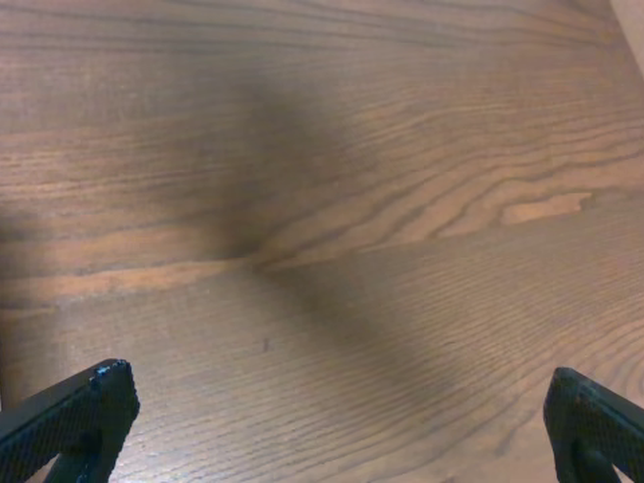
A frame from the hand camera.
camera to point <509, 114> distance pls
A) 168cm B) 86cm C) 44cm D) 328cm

C

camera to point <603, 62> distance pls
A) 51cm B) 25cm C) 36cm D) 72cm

A

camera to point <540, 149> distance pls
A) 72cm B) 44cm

B

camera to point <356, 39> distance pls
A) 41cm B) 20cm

A

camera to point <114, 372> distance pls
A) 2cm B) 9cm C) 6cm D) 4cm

B

